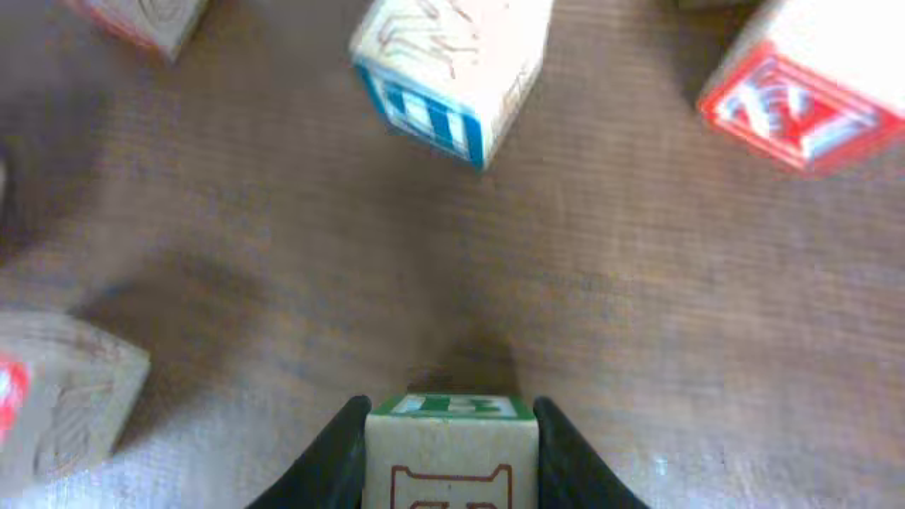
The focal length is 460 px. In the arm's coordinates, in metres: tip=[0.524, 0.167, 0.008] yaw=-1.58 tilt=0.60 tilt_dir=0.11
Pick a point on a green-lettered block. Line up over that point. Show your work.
Green-lettered block: pixel (453, 467)
Where the gripper would land: (447, 421)
Offset right in the image ~ 0.002 m
Offset up in the image ~ -0.003 m
Image right, in the arm's axes = (cos(yaw), sin(yaw)) = (cos(-1.58), sin(-1.58)) = (-0.009, -1.000)
Image up, in the arm's axes = (-sin(yaw), cos(yaw)) = (1.000, -0.009)
Move = offset right * image right + offset up * image up = 0.002 * (-0.009, -1.000) + (-0.003) * (1.000, -0.009) = (-0.003, -0.002) m
Target = tip + move = (0.524, 0.167) + (-0.003, -0.002) = (0.521, 0.165) m
Length of the move = sqrt((-0.003)**2 + (-0.002)**2) = 0.004 m
Already lined up (within 0.02 m)? 0.004 < 0.02, so yes
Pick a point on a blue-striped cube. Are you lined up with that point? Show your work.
Blue-striped cube: pixel (453, 71)
Where the gripper would land: (447, 421)
Offset right in the image ~ 0.002 m
Offset up in the image ~ 0.067 m
Image right, in the arm's axes = (cos(yaw), sin(yaw)) = (cos(-1.58), sin(-1.58)) = (-0.009, -1.000)
Image up, in the arm's axes = (-sin(yaw), cos(yaw)) = (1.000, -0.009)
Move = offset right * image right + offset up * image up = 0.002 * (-0.009, -1.000) + 0.067 * (1.000, -0.009) = (0.067, -0.003) m
Target = tip + move = (0.524, 0.167) + (0.067, -0.003) = (0.591, 0.164) m
Length of the move = sqrt(0.067**2 + (-0.003)**2) = 0.067 m
Lined up (within 0.02 m)? 0.067 >= 0.02, so no
